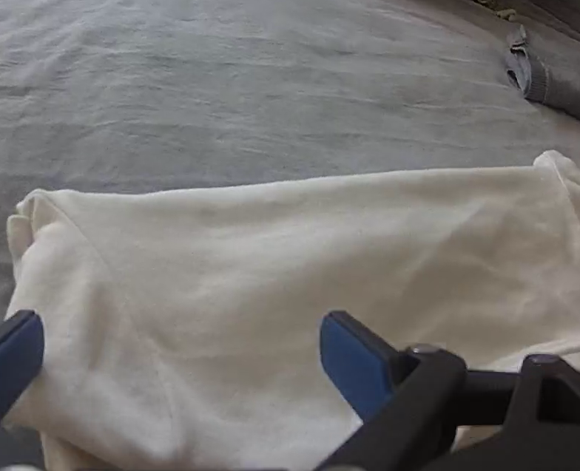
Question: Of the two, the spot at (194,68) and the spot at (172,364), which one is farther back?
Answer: The spot at (194,68)

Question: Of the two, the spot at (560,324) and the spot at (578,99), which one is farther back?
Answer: The spot at (578,99)

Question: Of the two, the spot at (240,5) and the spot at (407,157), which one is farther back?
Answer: The spot at (240,5)

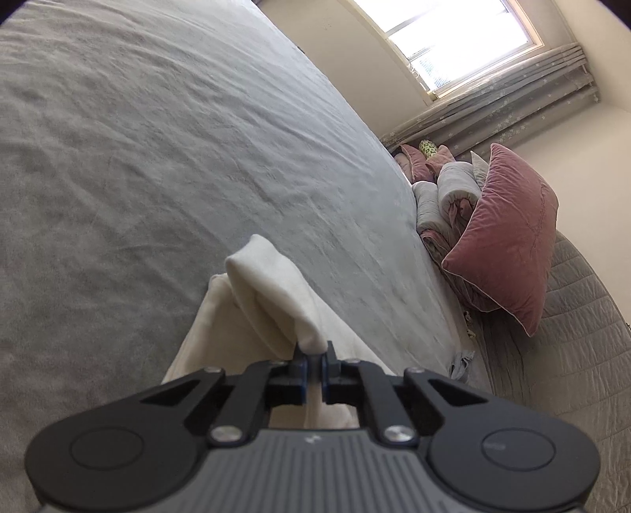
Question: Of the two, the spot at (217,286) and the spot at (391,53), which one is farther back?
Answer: The spot at (391,53)

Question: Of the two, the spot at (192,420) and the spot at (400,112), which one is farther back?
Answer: The spot at (400,112)

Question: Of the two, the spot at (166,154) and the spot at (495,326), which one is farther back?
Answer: The spot at (495,326)

